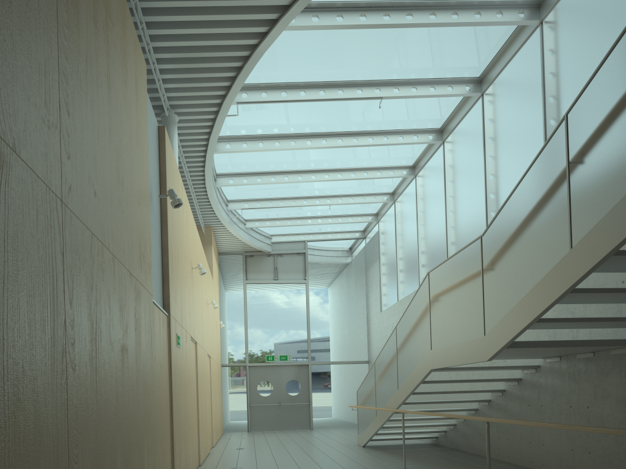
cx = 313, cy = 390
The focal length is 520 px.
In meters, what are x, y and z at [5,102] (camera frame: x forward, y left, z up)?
(1.83, 1.08, 1.01)

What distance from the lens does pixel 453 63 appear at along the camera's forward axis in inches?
311

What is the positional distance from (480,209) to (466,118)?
70.4 inches

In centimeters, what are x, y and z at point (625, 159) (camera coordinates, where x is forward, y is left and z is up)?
(319, -192, 142)

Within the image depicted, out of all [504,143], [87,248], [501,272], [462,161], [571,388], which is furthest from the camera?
[462,161]

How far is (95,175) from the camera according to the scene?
2.91m

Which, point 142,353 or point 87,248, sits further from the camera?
point 142,353

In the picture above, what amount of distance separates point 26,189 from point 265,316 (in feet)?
47.8

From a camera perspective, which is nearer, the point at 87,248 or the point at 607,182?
the point at 87,248

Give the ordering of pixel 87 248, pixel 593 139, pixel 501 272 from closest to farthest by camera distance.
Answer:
pixel 87 248 < pixel 593 139 < pixel 501 272

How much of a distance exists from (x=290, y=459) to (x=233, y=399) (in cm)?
759

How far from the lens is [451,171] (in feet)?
32.1

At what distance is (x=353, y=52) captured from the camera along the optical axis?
7.36 m

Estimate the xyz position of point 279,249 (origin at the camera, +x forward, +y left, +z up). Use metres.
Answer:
(16.56, 1.08, 4.48)

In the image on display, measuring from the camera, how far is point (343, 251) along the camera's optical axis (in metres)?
16.8

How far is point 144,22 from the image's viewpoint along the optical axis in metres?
5.61

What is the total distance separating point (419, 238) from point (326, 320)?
18.2 ft

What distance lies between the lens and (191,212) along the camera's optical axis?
8176 millimetres

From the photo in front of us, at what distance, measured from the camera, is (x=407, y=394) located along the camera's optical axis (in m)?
7.64

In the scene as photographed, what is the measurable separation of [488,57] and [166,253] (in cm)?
592

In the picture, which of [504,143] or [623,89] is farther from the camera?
[504,143]

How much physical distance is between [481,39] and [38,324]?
7896mm

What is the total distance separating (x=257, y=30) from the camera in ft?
19.5
